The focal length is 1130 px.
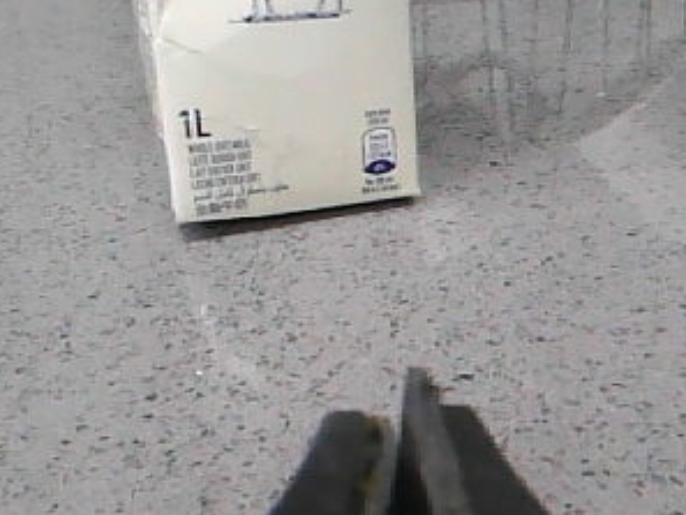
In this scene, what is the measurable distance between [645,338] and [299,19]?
12.6 centimetres

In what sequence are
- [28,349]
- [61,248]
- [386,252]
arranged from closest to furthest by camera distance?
[28,349]
[386,252]
[61,248]

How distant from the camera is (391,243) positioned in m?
0.324

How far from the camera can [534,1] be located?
0.528 meters

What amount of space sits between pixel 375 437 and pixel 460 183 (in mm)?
250

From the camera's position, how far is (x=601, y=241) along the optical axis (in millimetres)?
314

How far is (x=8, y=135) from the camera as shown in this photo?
1.404 ft

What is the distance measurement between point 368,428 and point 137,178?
280 millimetres

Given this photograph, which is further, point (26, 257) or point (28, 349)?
point (26, 257)

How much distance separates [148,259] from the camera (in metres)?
0.328

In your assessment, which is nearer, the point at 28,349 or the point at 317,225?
the point at 28,349

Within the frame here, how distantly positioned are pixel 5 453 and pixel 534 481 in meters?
0.114

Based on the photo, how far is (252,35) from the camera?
1.013 feet

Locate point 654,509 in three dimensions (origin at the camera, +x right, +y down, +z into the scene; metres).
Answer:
(0.060, 0.048, 0.217)

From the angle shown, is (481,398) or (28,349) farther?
(28,349)

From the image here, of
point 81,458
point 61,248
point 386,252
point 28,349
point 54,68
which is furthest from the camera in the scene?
point 54,68

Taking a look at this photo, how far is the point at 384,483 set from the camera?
0.337 feet

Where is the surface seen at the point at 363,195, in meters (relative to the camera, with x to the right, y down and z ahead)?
(0.006, -0.019, 0.339)

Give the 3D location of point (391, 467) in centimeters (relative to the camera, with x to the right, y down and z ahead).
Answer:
(0.5, 2.0, 10.7)

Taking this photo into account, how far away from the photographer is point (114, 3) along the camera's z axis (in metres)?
0.584

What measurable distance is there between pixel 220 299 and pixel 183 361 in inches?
1.18

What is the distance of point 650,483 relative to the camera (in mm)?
223

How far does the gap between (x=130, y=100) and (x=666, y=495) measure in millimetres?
295
